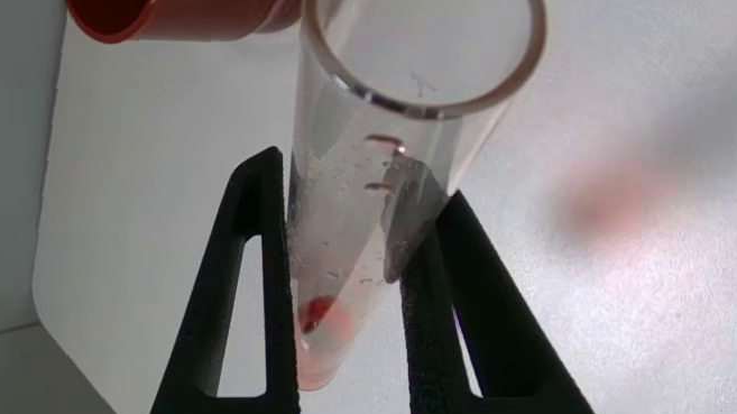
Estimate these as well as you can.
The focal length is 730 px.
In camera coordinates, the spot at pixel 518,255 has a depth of 0.282 metres.
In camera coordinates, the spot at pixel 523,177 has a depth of 0.276 metres.
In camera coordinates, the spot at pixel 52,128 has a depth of 0.498 metres.
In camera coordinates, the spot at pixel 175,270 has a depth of 0.426 metres.
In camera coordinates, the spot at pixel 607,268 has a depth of 0.261 metres.
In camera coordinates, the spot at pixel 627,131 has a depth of 0.251 metres.
